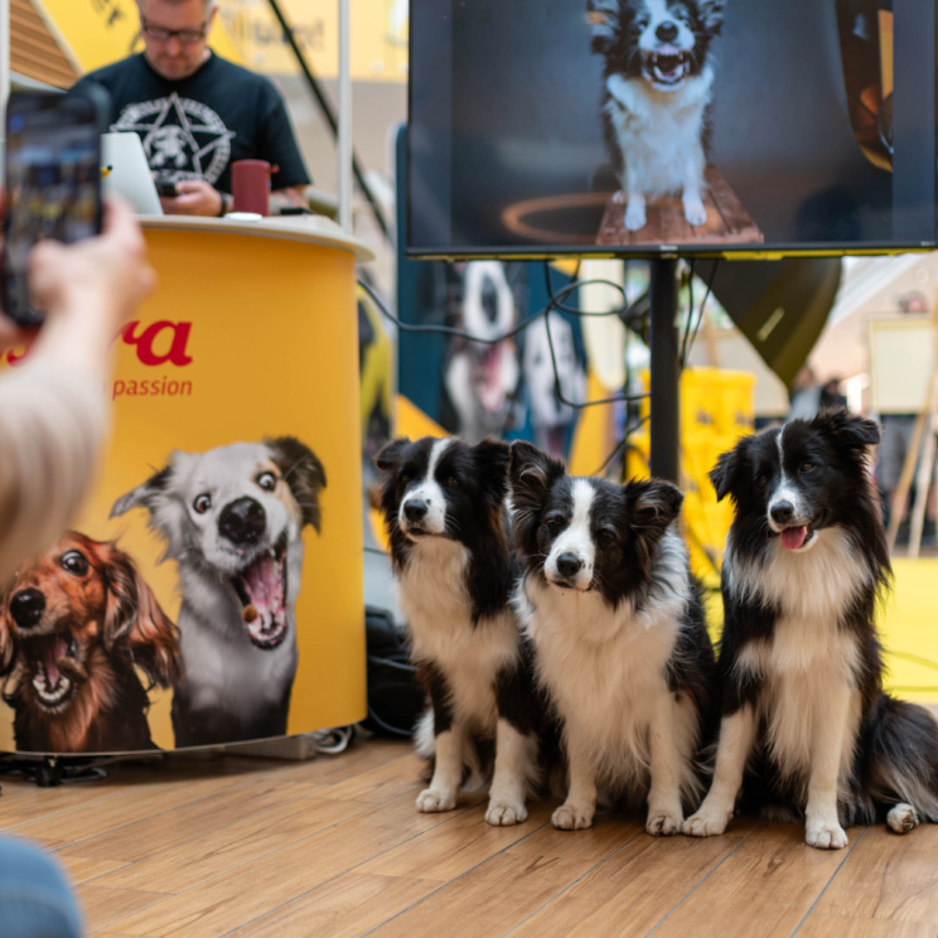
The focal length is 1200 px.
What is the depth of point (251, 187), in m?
3.057
